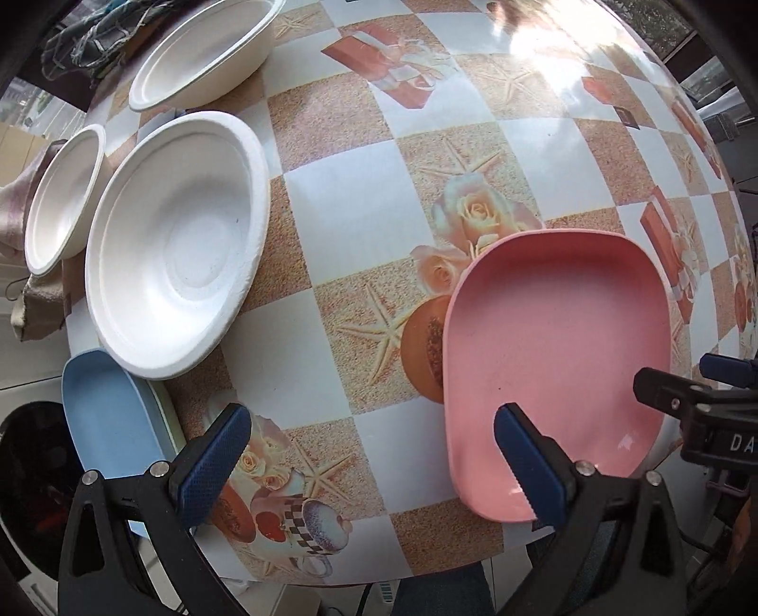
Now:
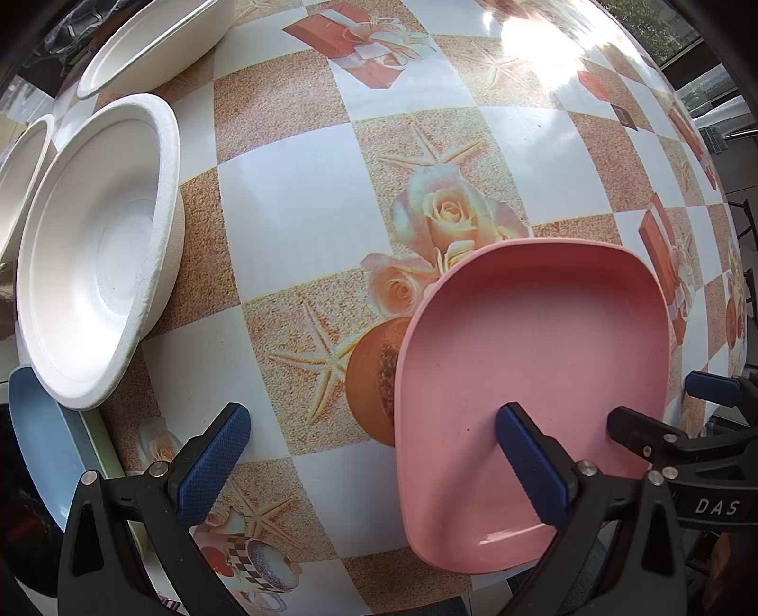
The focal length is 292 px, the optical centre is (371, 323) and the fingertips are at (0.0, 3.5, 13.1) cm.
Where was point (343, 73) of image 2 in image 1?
[382, 94]
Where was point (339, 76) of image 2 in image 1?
[380, 97]
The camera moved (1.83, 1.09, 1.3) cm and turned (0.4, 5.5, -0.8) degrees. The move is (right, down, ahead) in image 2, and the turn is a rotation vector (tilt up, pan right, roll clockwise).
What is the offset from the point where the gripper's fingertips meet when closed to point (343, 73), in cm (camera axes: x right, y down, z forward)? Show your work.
Match in image 1: (382, 94)
Lens distortion: too large to triangulate
Depth ≈ 11.1 cm
Right of the camera ≈ -1.5 cm
Down from the camera ≈ -13.2 cm
From the fingertips = (right, down, depth) − fingertips = (-1.5, -13.2, 11.1) − (0.0, 3.5, 13.1) = (-1.5, -16.7, -2.0) cm
Between the fingers? no
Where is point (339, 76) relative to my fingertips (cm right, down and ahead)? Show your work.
Match in image 1: (380, 97)
Lens distortion: too large to triangulate
Depth ≈ 11.1 cm
Right of the camera ≈ -1.7 cm
Down from the camera ≈ -12.9 cm
From the fingertips = (right, down, depth) − fingertips = (-1.7, -12.9, 11.1) − (0.0, 3.5, 13.1) = (-1.7, -16.4, -2.0) cm
Between the fingers? no
